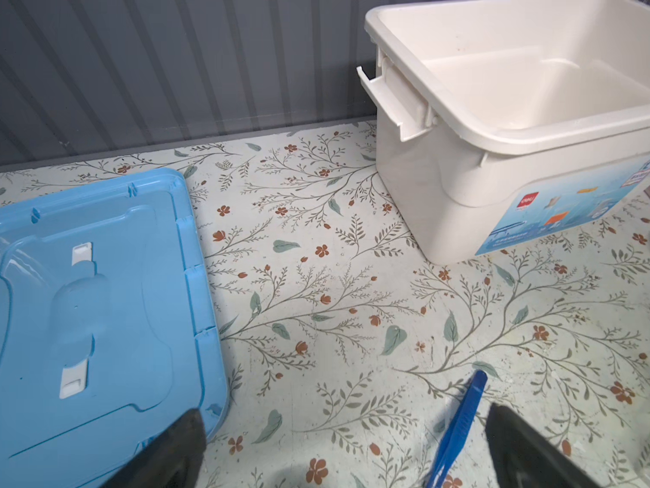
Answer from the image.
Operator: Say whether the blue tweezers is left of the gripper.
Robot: nope
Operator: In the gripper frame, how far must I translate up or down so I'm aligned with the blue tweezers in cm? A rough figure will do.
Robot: 13 cm down
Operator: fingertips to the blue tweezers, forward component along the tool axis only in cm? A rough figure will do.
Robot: 8 cm
